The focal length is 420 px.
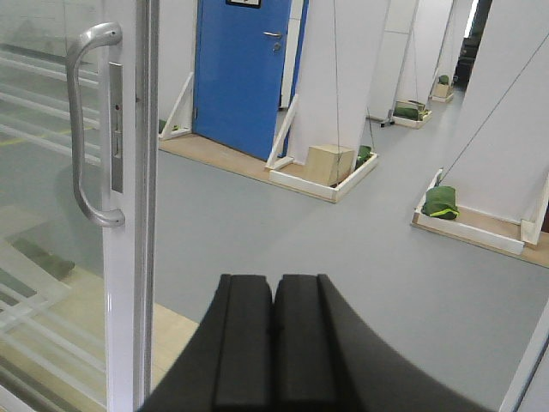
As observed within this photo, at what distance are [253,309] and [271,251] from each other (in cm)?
222.9

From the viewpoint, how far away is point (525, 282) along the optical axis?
2325 mm

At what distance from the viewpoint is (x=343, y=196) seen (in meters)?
3.153

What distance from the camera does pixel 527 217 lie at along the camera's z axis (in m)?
3.019

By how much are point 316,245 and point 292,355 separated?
93.79 inches

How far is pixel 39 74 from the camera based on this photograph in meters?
0.755

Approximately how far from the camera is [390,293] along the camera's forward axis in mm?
2081

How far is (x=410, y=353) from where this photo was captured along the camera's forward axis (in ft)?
5.598

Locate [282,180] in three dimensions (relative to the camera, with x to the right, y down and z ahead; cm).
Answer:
(9.1, -9.5, 322.6)

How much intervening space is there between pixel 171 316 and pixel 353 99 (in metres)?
2.247

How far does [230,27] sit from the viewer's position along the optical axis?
3521 mm

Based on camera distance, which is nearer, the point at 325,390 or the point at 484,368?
the point at 325,390

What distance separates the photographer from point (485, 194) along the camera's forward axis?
3.113 metres

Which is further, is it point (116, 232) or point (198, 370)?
point (116, 232)

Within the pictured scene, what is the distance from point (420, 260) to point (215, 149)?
2091 mm

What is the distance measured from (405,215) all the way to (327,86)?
46.14 inches

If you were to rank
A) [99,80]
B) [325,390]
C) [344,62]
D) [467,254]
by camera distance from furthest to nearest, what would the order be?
1. [344,62]
2. [467,254]
3. [99,80]
4. [325,390]

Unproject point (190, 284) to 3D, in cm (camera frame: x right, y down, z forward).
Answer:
(-36.5, 41.9, 195.1)

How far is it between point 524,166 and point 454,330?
1.630 m

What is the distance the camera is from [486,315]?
2002 millimetres

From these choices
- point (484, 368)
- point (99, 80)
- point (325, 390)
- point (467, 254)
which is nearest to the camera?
point (325, 390)

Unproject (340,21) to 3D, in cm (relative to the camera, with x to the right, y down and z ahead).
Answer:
(52.0, -127.2, 314.6)

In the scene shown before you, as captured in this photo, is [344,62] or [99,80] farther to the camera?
[344,62]
